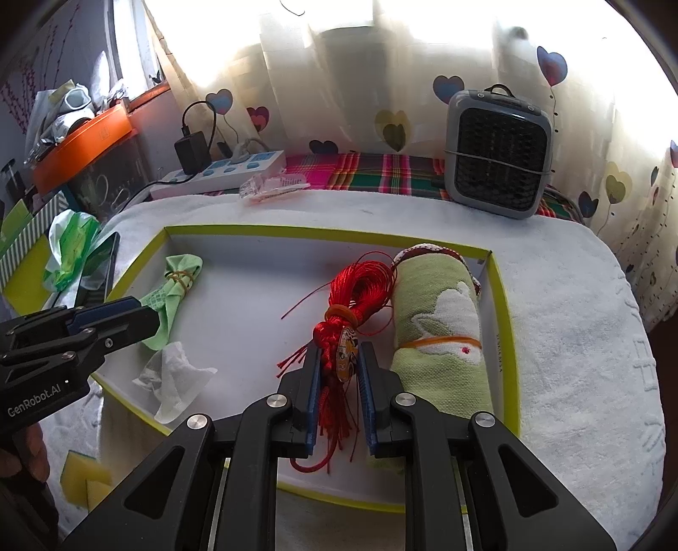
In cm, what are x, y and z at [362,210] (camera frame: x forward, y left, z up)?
(26.0, -2.6, 7.5)

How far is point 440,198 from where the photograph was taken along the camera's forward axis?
0.909 ft

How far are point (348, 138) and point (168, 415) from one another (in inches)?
16.03

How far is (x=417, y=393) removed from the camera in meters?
0.092

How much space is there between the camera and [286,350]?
0.151 m

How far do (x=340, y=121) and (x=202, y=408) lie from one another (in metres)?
0.386

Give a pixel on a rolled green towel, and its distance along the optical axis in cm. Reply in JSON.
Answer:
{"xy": [440, 330], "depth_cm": 10.4}

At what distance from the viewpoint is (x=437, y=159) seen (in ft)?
1.147

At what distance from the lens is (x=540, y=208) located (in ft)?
0.845

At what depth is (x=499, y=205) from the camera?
8.96 inches

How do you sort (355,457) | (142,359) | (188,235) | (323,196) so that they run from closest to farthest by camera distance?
(355,457), (142,359), (188,235), (323,196)

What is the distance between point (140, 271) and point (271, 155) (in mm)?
263

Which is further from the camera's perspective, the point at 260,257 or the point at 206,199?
the point at 206,199

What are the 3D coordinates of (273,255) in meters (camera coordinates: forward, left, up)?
(0.192, 0.047, 0.022)

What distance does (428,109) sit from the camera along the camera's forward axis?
0.947 feet

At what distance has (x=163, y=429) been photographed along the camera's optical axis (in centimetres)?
9.0

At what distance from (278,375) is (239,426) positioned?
0.076m

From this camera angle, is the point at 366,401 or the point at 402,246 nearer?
the point at 366,401
